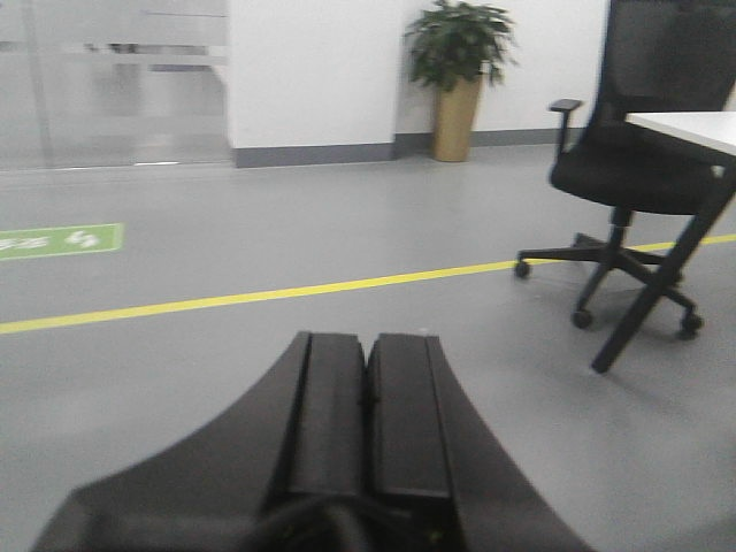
Input: From where this photo was taken, how far away is the surface at (237,366)?
A: 1.6 metres B: 1.0 metres
Output: A
Input: what depth is the surface at (239,150) at
A: 5.6 metres B: 3.3 metres
Output: B
Input: In terms of distance from the camera, does the surface at (188,473) exceed the surface at (342,300)?
A: No B: Yes
Output: A
Input: Tell me how far into the scene the surface at (406,194) sits, measured from the camera.
A: 0.8 metres B: 1.5 metres C: 3.0 metres
Output: C
Input: Estimate how far the surface at (461,229) lies from the surface at (188,473) in the physical scene.
A: 4.7 metres B: 14.9 metres C: 8.3 metres D: 2.6 metres
Output: D
